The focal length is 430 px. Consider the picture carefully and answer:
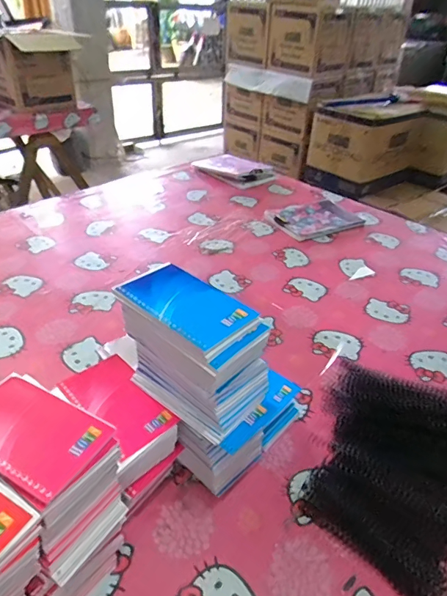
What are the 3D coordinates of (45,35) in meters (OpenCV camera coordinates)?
(-0.713, -1.055, 1.726)

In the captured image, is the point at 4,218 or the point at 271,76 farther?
the point at 271,76

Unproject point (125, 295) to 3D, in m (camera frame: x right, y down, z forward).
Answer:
(-0.099, -0.002, 0.435)

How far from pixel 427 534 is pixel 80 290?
0.679m

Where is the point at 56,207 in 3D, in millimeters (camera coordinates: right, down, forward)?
(-432, -233, 1114)

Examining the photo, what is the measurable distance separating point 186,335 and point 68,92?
75.52 inches

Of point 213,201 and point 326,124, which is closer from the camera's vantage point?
point 213,201

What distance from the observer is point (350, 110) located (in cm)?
198.2

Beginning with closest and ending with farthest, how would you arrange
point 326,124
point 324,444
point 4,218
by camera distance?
point 324,444 → point 4,218 → point 326,124

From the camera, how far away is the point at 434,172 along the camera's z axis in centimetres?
250.3

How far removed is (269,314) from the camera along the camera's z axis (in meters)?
0.794

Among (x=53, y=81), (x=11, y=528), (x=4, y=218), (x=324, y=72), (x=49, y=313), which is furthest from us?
(x=324, y=72)

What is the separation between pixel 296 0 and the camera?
2.003 metres

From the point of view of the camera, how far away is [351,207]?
3.945 feet

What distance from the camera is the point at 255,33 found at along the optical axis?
2.218 m

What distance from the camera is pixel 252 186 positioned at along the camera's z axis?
49.99 inches

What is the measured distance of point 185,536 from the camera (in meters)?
0.474

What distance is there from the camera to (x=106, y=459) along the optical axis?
377 millimetres

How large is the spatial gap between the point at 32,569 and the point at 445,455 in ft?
1.527

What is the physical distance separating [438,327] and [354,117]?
147.5 centimetres

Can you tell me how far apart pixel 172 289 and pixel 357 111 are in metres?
1.879

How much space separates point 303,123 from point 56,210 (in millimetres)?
1616

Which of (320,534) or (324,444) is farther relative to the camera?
(324,444)
